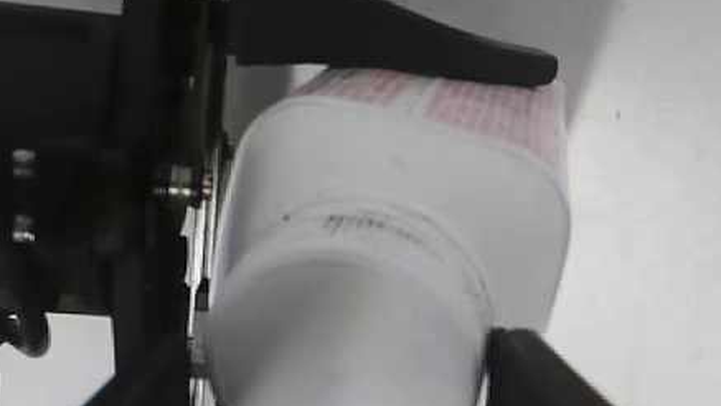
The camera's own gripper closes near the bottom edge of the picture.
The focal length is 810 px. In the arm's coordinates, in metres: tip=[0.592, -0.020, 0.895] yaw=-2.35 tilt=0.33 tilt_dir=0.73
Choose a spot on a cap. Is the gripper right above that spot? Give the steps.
Cap: at (344, 372)
Where the gripper would land: (339, 392)
Offset right in the picture ≈ 0.004 m
Offset up in the picture ≈ 0.011 m
Picture right, in the arm's axes = (cos(yaw), sin(yaw)) = (cos(-2.35), sin(-2.35)) = (-0.703, -0.711)
Picture up, in the arm's axes = (-sin(yaw), cos(yaw)) = (0.711, -0.703)
Move = offset right × picture right + offset up × picture up = 0.004 × (-0.703, -0.711) + 0.011 × (0.711, -0.703) = (0.005, -0.011) m
Goal = tip + move = (0.592, -0.020) + (0.005, -0.011) = (0.597, -0.031) m
Distance to move = √(0.005² + (-0.011)²) = 0.012 m
Lined up (within 0.02 m)? 0.012 < 0.02, so yes
